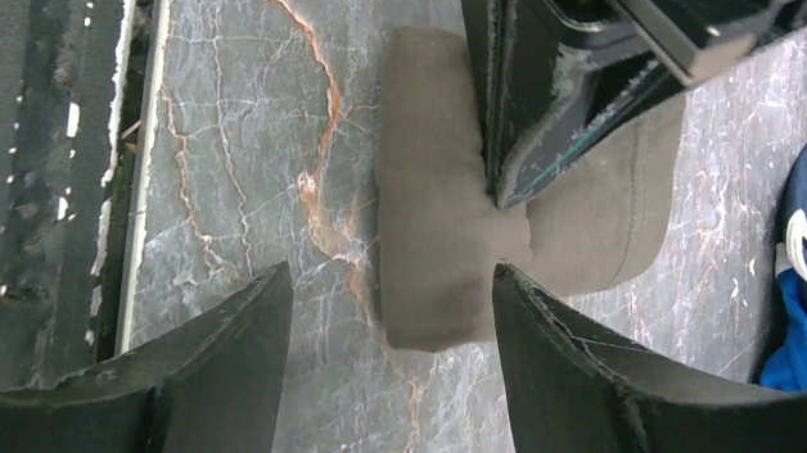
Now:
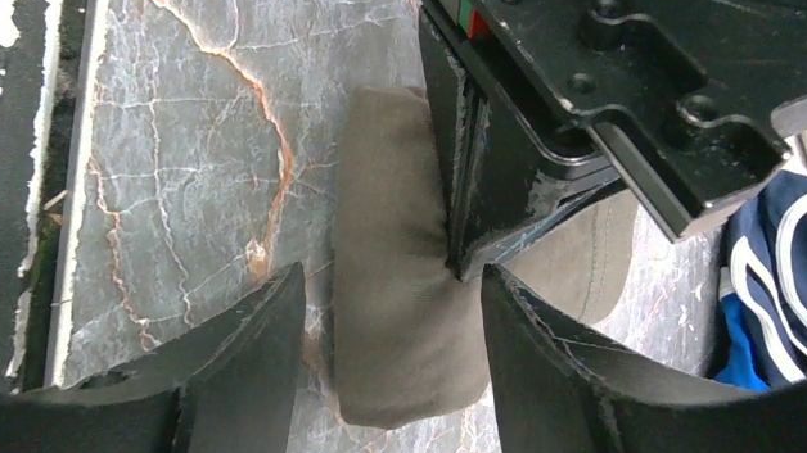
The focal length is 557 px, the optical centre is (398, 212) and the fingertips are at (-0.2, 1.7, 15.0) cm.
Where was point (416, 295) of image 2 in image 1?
[456, 230]
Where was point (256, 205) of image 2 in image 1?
[307, 140]
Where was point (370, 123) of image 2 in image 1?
[408, 57]
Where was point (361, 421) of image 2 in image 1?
[407, 344]
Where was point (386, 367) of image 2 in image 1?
[428, 299]
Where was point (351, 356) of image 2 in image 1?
[395, 287]
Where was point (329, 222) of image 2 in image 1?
[374, 161]
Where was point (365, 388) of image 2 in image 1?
[409, 319]
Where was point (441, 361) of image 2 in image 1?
[481, 286]
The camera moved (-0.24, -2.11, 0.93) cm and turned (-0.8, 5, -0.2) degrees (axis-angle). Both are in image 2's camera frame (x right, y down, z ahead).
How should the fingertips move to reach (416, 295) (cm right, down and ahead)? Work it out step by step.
In image 1: (456, 230)
Lens distortion: small
Without the rotation = (456, 230) rotated by (0.8, -5, 0.2) degrees = (407, 222)
Disparity in y = 222 - 295 = -73 px
Pixels from centre = 222 - 212 = 10 px
Depth = (focal length * move down - pixels from centre * move ahead) / disparity = (557 * (-2.11) - 10 * 0.93) / (-73) = (-1175.27 - 9.3) / (-73) = -1184.57 / (-73) = 16.2 cm
Right of the camera = (x - centre x) * depth / focal length = (416 - 398) * 16.2 / 557 = 0.5 cm
Down from the camera = (y - centre y) * depth / focal length = (295 - 212) * 16.2 / 557 = 2.4 cm
From the fingertips = (right, down, depth) - fingertips = (0.5, 2.4, 16.2) - (-0.2, 1.7, 15.0) = (0.7, 0.7, 1.2) cm
Would the fingertips close on that exact spot? maybe
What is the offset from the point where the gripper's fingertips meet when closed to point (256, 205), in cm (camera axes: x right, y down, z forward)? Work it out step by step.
In image 1: (307, 140)
Lens distortion: small
Without the rotation = (307, 140) rotated by (0.8, -5, 0.2) degrees = (256, 130)
Disparity in y = 130 - 205 = -75 px
Pixels from centre = 130 - 212 = -82 px
Depth = (focal length * move down - pixels from centre * move ahead) / disparity = (557 * (-2.11) - (-82) * 0.93) / (-75) = (-1175.27 - (-76.26)) / (-75) = -1099.01 / (-75) = 14.7 cm
Right of the camera = (x - centre x) * depth / focal length = (256 - 398) * 14.7 / 557 = -3.7 cm
Down from the camera = (y - centre y) * depth / focal length = (205 - 212) * 14.7 / 557 = -0.2 cm
From the fingertips = (right, down, depth) - fingertips = (-3.7, -0.2, 14.7) - (-0.2, 1.7, 15.0) = (-3.5, -1.9, -0.3) cm
Would the fingertips close on that exact spot? maybe
